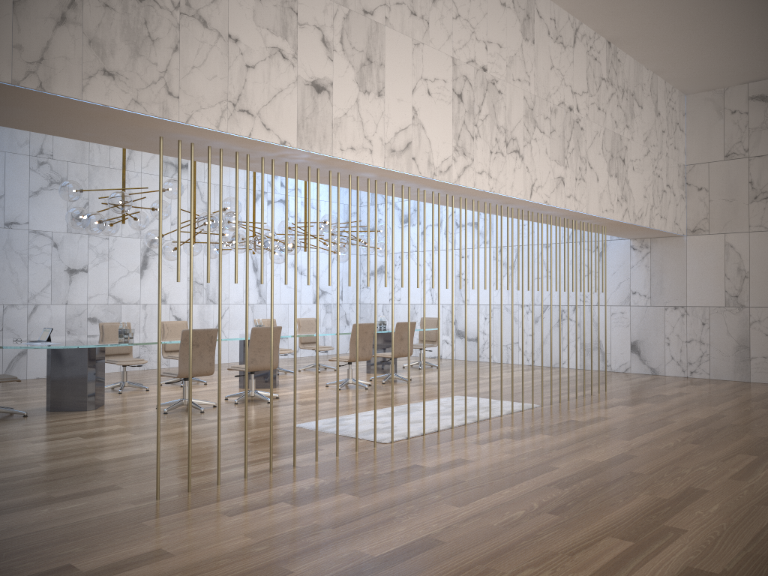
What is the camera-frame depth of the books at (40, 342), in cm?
763.2
